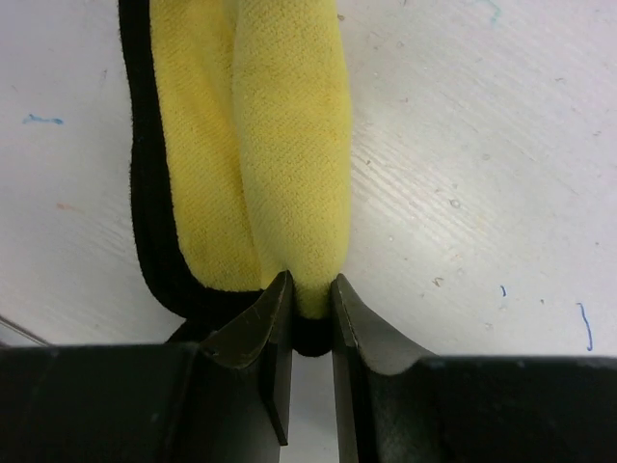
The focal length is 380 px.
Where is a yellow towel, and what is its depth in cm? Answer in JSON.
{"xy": [252, 74], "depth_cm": 13.4}
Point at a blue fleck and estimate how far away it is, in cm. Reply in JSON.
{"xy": [31, 118], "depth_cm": 15.9}
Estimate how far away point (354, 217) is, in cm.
16.8
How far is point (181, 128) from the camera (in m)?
0.151
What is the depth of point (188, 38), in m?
0.149
